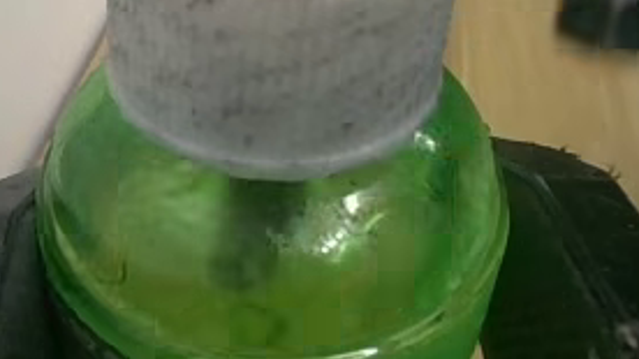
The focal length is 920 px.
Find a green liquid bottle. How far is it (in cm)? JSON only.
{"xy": [272, 332], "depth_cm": 6.9}
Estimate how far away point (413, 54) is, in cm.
6.2
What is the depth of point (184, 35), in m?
0.061
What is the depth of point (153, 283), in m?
0.071
